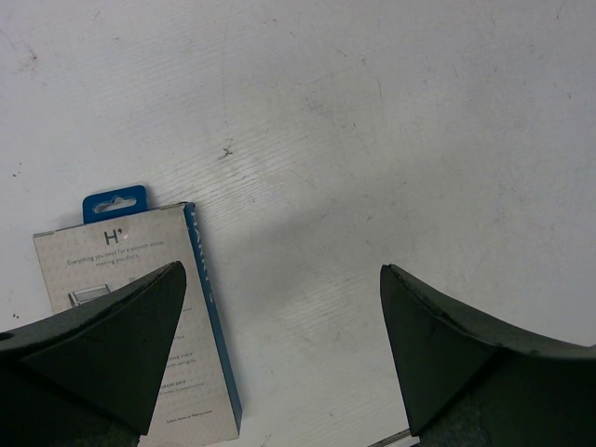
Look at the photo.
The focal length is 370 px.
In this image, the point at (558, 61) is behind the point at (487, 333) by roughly 24 centimetres.
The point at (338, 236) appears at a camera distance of 31 centimetres.
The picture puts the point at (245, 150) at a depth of 30 centimetres.
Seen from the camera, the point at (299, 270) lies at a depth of 31 centimetres.
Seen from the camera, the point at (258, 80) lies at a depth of 30 centimetres.
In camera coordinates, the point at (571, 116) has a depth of 32 centimetres.
